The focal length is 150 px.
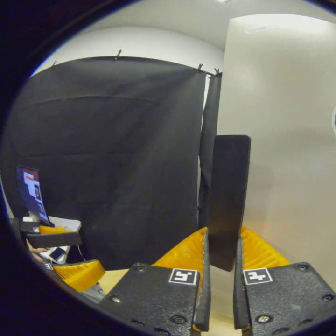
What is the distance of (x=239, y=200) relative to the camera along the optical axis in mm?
94

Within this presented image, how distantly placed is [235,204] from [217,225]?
0.092 ft

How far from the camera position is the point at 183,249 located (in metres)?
0.098

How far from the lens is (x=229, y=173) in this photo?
10.1 cm

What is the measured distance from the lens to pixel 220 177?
0.106m

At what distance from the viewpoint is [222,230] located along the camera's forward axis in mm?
104

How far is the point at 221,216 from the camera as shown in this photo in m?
0.105

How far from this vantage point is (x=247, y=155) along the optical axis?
90 mm

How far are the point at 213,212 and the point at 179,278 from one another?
6.8cm

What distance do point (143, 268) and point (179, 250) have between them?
37 millimetres

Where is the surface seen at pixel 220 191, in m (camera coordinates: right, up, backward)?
(0.039, -0.021, -0.106)

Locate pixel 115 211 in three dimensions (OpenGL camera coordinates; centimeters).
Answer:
(-22.8, -19.2, -57.2)

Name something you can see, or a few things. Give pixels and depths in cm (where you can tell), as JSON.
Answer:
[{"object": "black door handle", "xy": [227, 196], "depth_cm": 10.1}, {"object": "cabinet door", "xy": [318, 187]}]

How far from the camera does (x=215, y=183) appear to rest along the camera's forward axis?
109 millimetres
